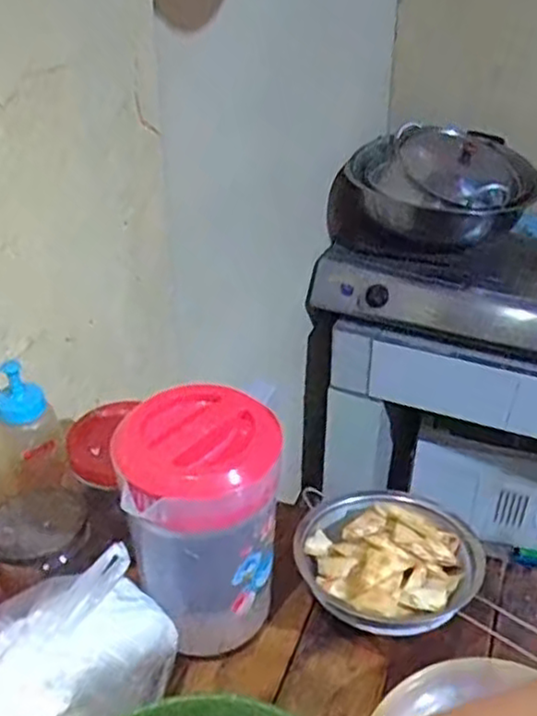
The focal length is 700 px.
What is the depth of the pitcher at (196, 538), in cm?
60.2
